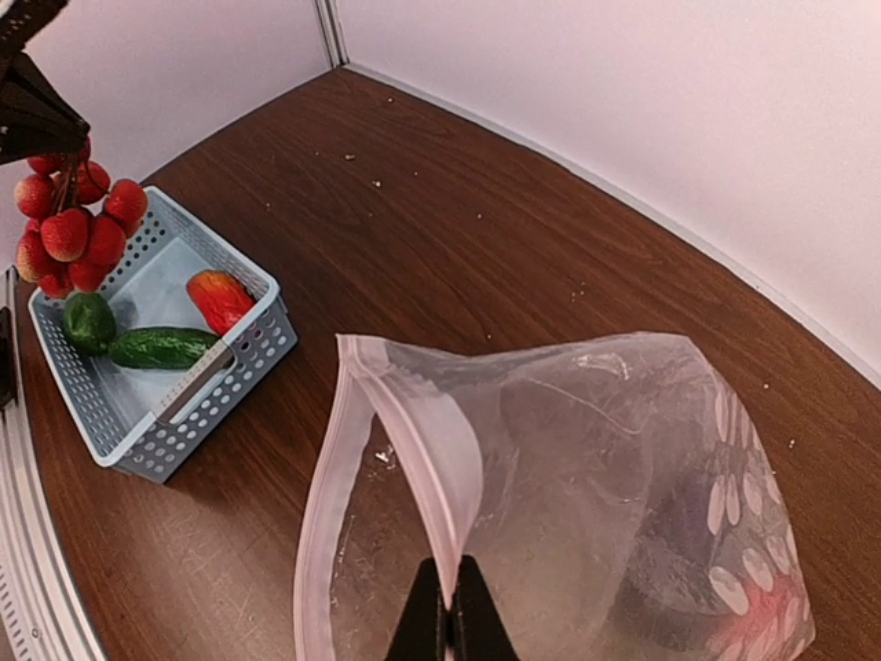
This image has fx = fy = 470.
> Determine whether the red pepper near (222, 299) is positioned to the right of the gripper in the frame. Answer in JSON.
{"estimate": false}
> Which direction and how far sideways to align the fingertips with the cucumber near (160, 347)? Use cm. Answer in JSON. Positive means left.
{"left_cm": 27.4}
> What is the forward (approach-axis) distance from the jaw tips to the cucumber near (160, 347)? Use cm. Answer in JSON.
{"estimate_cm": 28.2}
> Along the gripper's pointing direction, how far is the fingertip plane from the red pepper near (222, 299)? Use cm. Answer in JSON.
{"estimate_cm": 31.8}
